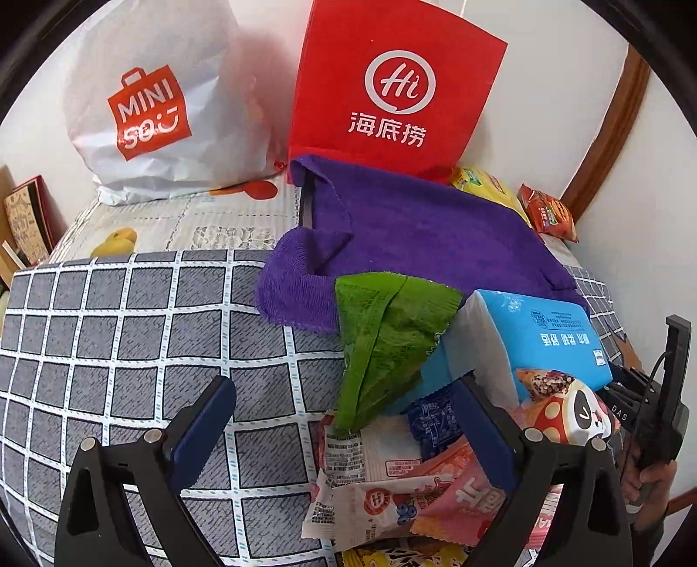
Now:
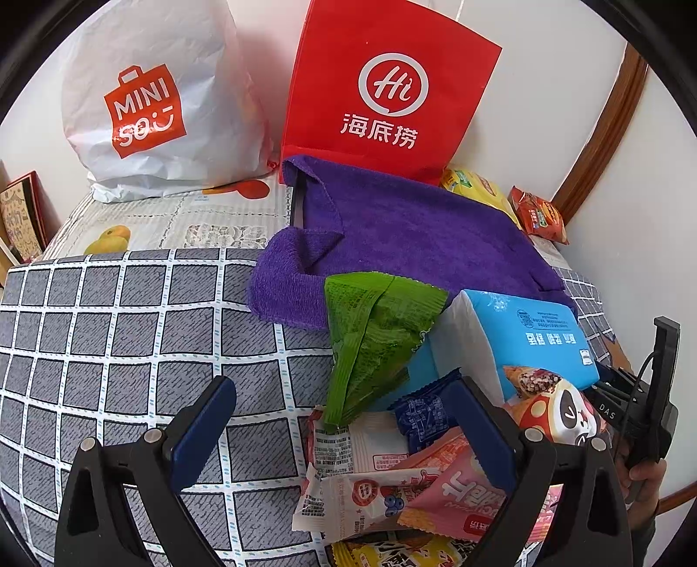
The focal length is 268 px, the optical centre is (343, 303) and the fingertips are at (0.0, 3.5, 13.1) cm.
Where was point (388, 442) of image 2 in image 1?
[401, 448]
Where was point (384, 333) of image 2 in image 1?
[397, 335]
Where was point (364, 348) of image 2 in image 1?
[377, 351]
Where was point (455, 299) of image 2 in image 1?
[468, 299]
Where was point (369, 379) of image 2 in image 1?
[382, 383]
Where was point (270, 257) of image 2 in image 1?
[279, 259]
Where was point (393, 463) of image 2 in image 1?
[406, 469]
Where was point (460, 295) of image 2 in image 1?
[474, 295]
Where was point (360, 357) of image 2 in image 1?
[372, 360]
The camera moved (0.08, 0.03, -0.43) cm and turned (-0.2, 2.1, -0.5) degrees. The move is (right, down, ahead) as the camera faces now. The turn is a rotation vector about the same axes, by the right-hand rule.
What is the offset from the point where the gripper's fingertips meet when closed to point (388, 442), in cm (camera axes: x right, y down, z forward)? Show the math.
Same point in image 1: (401, 448)
Lens distortion: too large to triangulate
Estimated depth ≈ 13.3 cm
Right of the camera ≈ 2.5 cm
Down from the camera ≈ 7.7 cm
From the fingertips = (right, down, depth) − fingertips = (2.5, 7.7, 13.3) − (0.0, 3.5, 13.1) = (2.5, 4.2, 0.2) cm
If I closed now, would that point be between the fingertips? no
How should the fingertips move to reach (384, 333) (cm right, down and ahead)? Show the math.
Same point in image 1: (397, 335)
Lens distortion: small
With the camera's turn undone = (397, 335) rotated by (0.2, -2.1, 0.5) degrees = (387, 334)
Parallax in x = 387 − 384 = 3 px, too small to triangulate
Estimated depth ≈ 12.5 cm
Right of the camera = (x − centre x) × depth ÷ focal length = (384 − 343) × 12.5 ÷ 268 = 1.9 cm
Down from the camera = (y − centre y) × depth ÷ focal length = (333 − 303) × 12.5 ÷ 268 = 1.4 cm
From the fingertips = (right, down, depth) − fingertips = (1.9, 1.4, 12.5) − (0.0, 3.5, 13.1) = (1.9, -2.1, -0.6) cm
If I closed now, would that point be between the fingertips? no
